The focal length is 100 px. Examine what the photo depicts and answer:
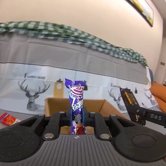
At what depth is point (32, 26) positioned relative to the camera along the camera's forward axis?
411mm

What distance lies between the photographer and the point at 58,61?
55.4cm

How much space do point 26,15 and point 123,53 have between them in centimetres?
91.1

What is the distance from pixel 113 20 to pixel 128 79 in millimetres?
635

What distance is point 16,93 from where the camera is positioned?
1.379 ft

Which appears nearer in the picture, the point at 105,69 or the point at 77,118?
the point at 77,118

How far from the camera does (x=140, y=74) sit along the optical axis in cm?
99.9

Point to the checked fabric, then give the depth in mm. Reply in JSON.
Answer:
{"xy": [67, 37], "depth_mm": 544}

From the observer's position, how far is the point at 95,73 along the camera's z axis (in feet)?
2.213

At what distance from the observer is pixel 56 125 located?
7.1 cm

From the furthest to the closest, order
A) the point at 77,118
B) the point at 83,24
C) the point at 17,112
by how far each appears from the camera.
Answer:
the point at 83,24
the point at 17,112
the point at 77,118

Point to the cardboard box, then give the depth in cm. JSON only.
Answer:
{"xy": [98, 106], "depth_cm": 45.0}

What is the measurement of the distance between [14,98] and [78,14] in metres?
0.790

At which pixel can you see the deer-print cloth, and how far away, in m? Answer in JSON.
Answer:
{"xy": [31, 97], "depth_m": 0.470}

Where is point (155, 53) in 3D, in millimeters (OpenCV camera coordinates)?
(1442, -588, 1406)

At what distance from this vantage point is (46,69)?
1.714 feet

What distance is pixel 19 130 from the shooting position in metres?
0.056

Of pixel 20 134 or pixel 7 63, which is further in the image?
pixel 7 63

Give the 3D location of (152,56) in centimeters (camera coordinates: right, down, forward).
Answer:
(131.5, -50.5, 137.1)

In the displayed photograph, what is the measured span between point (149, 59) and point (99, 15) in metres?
1.198
